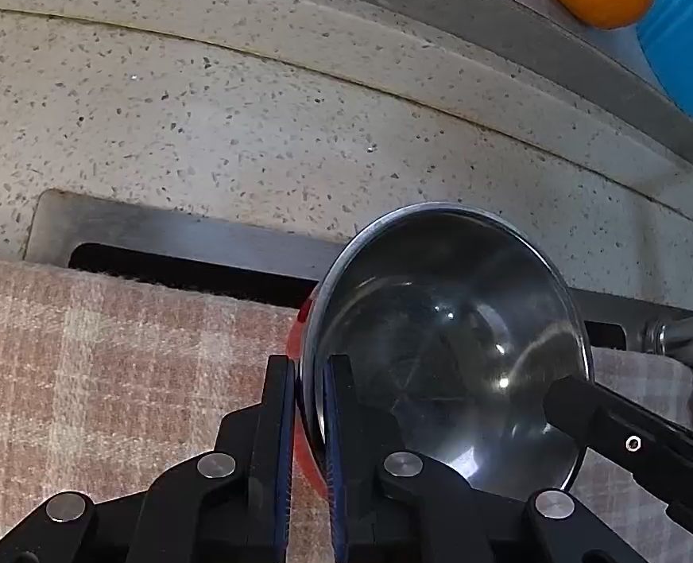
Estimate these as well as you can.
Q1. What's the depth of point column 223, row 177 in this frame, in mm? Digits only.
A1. 209

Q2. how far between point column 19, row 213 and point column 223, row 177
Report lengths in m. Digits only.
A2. 0.092

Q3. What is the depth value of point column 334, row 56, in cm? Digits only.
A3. 22.9

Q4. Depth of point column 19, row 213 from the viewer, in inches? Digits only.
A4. 6.6

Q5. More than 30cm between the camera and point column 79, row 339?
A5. No

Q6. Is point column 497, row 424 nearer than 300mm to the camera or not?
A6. Yes

